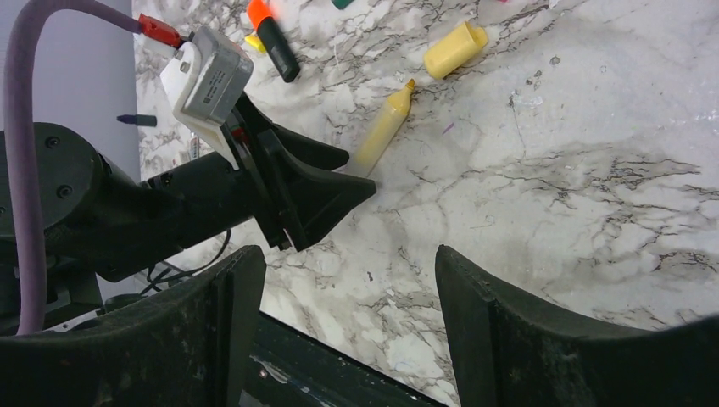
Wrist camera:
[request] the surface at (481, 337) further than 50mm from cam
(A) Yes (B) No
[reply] (A) Yes
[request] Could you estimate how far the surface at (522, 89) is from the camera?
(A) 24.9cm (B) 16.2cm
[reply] (A) 24.9cm
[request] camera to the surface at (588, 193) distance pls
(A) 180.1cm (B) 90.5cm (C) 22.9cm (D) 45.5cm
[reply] (C) 22.9cm
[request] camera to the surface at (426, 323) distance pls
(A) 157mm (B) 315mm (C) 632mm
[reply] (B) 315mm
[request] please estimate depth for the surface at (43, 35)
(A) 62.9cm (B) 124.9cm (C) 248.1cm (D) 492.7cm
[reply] (A) 62.9cm
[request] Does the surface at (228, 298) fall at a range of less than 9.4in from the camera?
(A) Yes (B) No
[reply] (A) Yes
